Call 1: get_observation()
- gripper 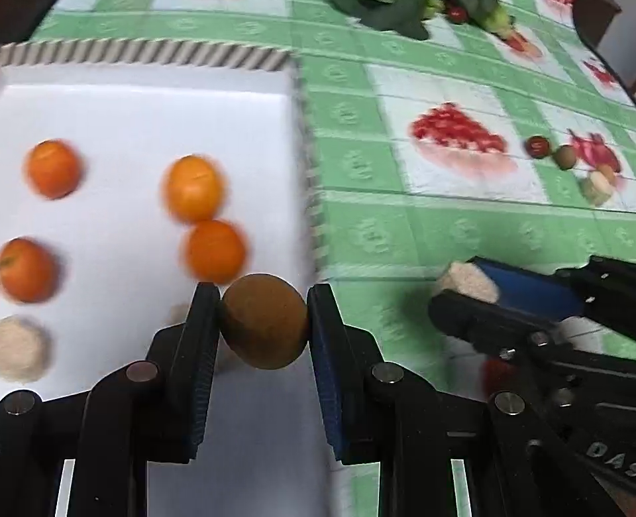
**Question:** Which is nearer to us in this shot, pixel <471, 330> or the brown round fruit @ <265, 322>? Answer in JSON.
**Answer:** {"estimate": "brown round fruit @ <265, 322>"}

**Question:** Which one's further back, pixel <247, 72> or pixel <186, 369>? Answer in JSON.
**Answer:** {"estimate": "pixel <247, 72>"}

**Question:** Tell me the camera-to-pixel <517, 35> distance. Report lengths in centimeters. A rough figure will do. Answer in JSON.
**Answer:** {"estimate_cm": 46}

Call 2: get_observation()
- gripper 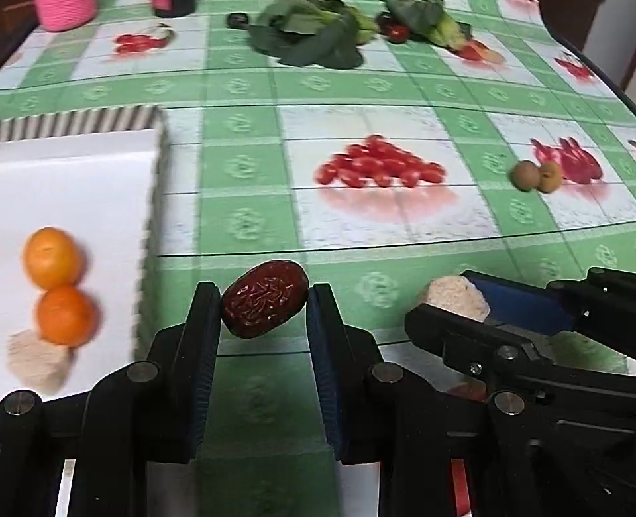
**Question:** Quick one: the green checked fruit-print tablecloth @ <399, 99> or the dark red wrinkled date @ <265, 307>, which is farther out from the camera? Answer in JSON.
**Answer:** {"estimate": "green checked fruit-print tablecloth"}

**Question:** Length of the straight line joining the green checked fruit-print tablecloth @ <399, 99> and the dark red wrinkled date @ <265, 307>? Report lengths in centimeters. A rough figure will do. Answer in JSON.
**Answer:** {"estimate_cm": 28}

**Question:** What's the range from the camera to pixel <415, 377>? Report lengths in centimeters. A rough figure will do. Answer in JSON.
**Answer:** {"estimate_cm": 8}

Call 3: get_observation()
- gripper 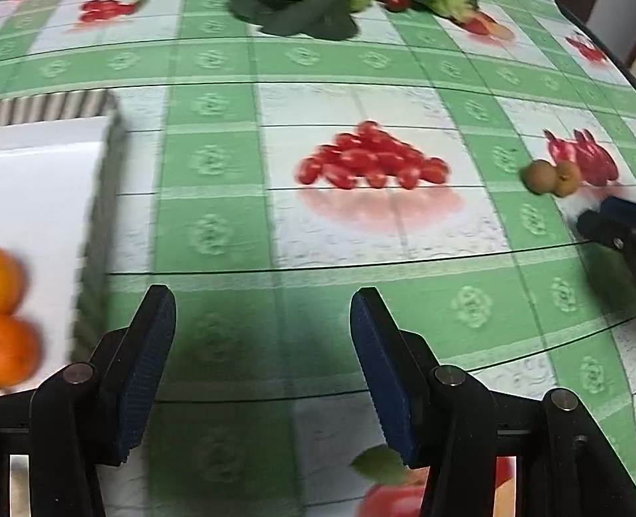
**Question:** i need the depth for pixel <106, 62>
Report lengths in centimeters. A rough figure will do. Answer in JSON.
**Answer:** {"estimate_cm": 25}

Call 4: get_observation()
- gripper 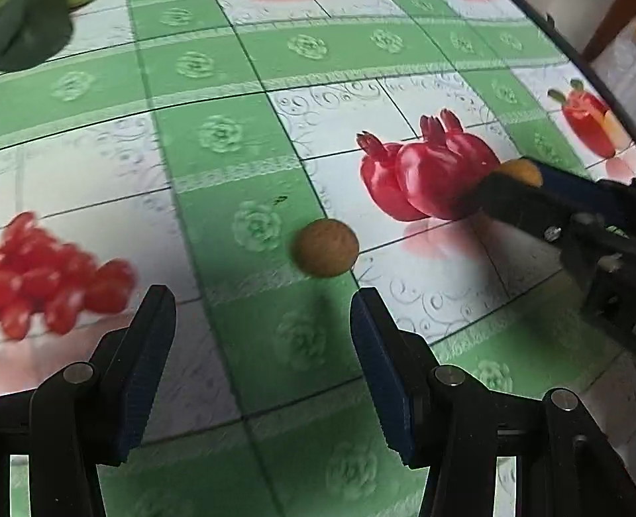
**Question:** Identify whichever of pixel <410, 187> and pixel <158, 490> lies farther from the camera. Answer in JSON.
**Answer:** {"estimate": "pixel <410, 187>"}

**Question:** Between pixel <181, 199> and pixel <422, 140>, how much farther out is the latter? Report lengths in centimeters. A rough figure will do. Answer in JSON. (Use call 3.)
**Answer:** {"estimate_cm": 5}

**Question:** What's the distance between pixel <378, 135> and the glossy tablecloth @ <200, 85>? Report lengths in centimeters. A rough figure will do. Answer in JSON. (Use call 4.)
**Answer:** {"estimate_cm": 9}

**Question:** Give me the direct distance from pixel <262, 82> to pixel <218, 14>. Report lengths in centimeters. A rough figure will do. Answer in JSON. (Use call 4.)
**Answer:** {"estimate_cm": 7}

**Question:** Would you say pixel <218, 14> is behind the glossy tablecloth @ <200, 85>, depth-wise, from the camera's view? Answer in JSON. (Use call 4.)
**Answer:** {"estimate": true}

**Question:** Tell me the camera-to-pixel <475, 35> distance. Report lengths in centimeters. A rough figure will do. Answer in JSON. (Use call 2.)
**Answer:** {"estimate_cm": 47}

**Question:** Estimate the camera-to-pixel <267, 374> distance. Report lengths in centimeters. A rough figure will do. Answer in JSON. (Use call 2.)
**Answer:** {"estimate_cm": 19}

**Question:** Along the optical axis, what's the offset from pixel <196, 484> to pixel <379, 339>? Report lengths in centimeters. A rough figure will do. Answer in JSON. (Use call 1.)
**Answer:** {"estimate_cm": 5}

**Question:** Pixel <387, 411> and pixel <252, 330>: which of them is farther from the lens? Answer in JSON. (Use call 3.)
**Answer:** {"estimate": "pixel <252, 330>"}

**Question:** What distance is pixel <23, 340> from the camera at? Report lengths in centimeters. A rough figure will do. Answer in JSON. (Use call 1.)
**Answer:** {"estimate_cm": 14}

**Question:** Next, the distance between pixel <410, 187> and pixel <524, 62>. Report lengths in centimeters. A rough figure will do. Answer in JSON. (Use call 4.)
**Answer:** {"estimate_cm": 19}

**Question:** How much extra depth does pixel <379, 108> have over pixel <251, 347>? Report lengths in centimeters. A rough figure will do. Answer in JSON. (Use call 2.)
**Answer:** {"estimate_cm": 13}

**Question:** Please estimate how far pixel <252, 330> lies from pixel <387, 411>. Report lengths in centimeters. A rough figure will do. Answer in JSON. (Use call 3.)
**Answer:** {"estimate_cm": 10}

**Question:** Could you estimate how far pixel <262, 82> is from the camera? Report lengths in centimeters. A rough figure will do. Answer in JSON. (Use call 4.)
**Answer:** {"estimate_cm": 20}

